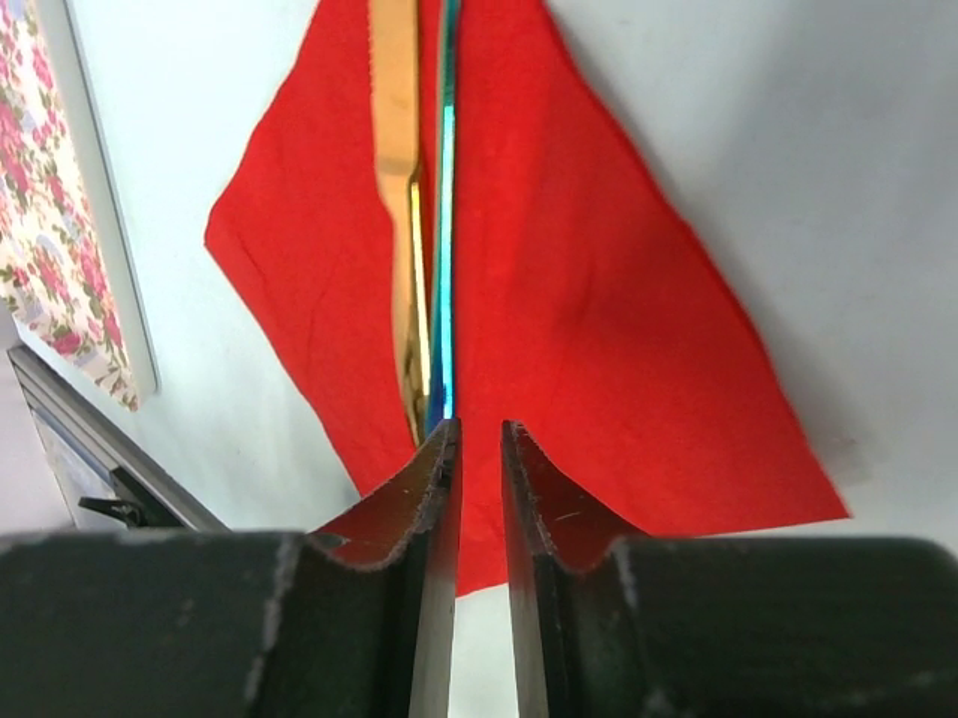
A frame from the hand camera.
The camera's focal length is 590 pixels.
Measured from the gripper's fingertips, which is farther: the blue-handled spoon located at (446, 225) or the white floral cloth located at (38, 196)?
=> The white floral cloth
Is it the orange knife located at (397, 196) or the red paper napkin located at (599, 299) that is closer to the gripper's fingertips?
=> The red paper napkin
